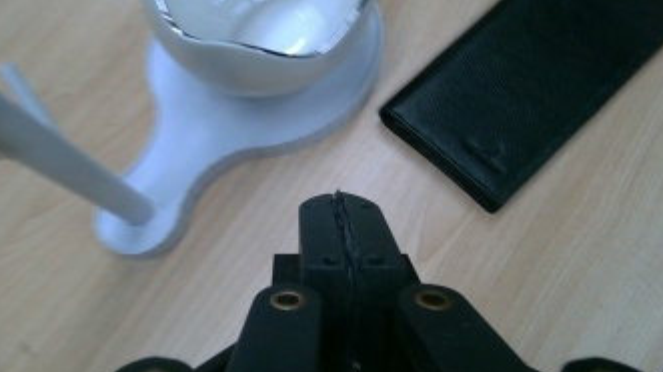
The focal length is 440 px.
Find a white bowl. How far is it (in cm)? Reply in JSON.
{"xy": [253, 23], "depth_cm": 30.1}
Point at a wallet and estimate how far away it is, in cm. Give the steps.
Position in the image: (513, 89)
Edges: (490, 8), (594, 111)
Apparent span = √((594 − 490)² + (111 − 8)²) = 146 px
Physical span ≈ 9.1 cm
Depth = focal length × physical span ÷ apparent span = 440 × 9.1 ÷ 146 = 27.4 cm
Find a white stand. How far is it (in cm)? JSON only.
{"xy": [217, 131], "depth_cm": 28.4}
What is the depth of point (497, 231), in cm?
24.9
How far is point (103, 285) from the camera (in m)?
0.273
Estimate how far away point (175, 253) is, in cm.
27.3
